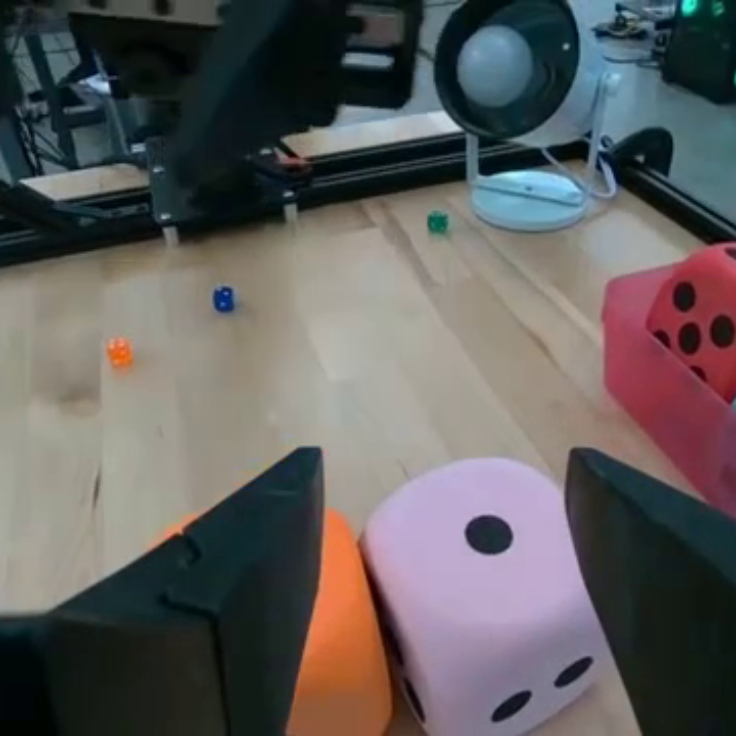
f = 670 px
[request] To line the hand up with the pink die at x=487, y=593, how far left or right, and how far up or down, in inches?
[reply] Slide 0.8in right and 3.6in down.
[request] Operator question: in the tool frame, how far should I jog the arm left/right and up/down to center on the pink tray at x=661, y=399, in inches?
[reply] You'd move 5.2in right and 3.4in down.
